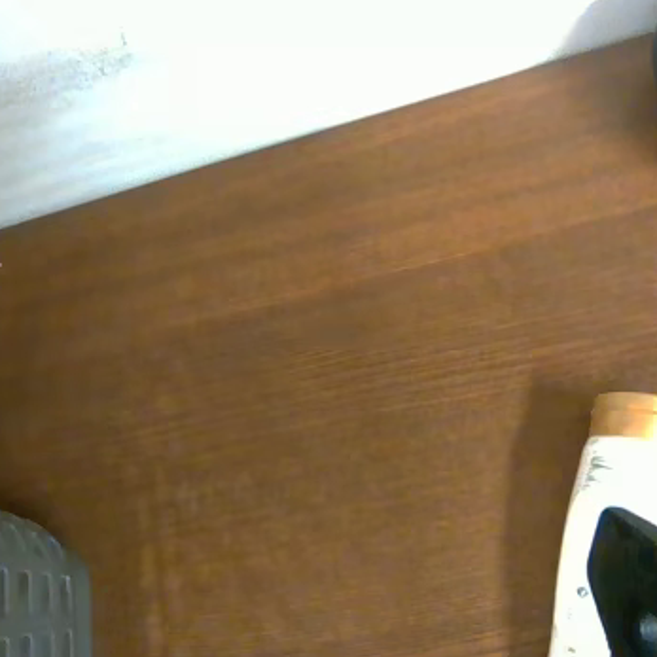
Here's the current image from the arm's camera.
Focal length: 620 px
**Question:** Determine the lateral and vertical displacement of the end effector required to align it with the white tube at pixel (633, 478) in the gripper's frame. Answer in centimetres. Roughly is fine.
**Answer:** 18 centimetres right, 14 centimetres down

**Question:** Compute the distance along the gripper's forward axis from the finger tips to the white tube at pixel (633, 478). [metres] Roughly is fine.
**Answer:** 0.19 metres

